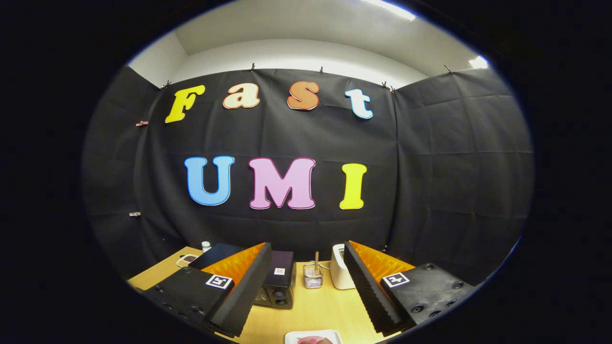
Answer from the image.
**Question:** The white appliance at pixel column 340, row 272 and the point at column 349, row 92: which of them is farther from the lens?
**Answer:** the point at column 349, row 92

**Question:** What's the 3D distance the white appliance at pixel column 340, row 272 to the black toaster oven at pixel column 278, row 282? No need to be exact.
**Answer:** 9 inches

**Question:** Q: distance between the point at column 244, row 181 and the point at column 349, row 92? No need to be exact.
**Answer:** 38 inches

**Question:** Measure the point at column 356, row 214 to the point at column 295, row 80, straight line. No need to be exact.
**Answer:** 43 inches

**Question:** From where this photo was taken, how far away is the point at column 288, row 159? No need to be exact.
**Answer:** 33 inches

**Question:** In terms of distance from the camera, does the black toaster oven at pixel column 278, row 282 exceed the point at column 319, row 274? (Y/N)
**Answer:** N

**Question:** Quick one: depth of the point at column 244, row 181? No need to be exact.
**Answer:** 32 inches

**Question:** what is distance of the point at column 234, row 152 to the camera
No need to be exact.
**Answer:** 31 inches

